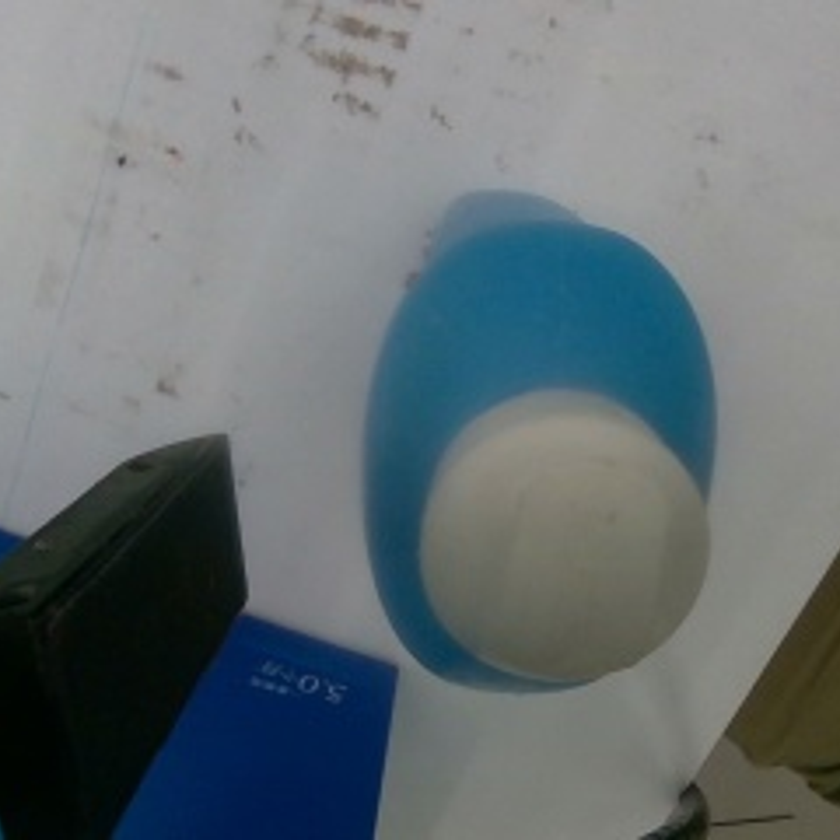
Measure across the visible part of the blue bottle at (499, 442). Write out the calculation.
Real span: about 4.8 cm
Edge pixels: (365, 442), (712, 442)
Span in the image = 712 - 365 = 347 px
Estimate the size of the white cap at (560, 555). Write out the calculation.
Real span: about 3.2 cm
Edge pixels: (531, 674), (601, 395)
Span in the image = sqrt((601 - 531)^2 + (674 - 395)^2) = 288 px
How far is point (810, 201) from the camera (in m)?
0.255
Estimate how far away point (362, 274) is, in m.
0.257
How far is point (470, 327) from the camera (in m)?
0.098
